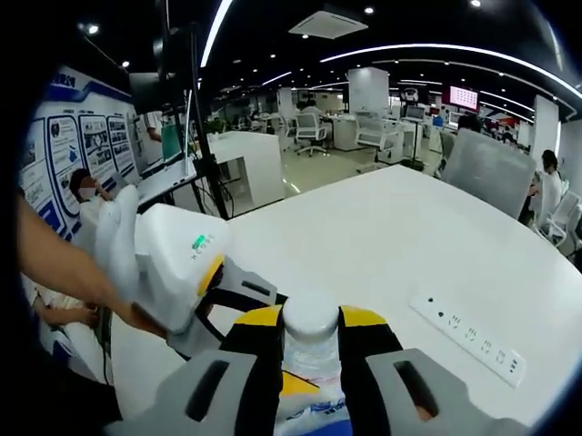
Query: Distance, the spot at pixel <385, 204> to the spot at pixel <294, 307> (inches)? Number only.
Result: 20.0
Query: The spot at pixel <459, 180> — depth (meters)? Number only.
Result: 0.697
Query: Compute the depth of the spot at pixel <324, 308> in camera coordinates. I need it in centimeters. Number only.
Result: 10.3
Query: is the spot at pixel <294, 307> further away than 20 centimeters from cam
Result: No
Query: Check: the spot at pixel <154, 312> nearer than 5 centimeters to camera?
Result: No
